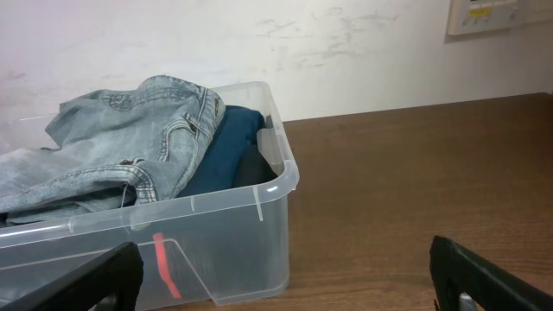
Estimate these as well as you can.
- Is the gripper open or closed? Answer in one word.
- Open
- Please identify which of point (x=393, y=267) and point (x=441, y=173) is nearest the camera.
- point (x=393, y=267)
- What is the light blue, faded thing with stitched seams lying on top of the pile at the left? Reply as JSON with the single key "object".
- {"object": "denim garment"}
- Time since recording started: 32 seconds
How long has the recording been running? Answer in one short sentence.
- The recording has been running for 32 seconds.
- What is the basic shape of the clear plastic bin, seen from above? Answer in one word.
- Rectangular
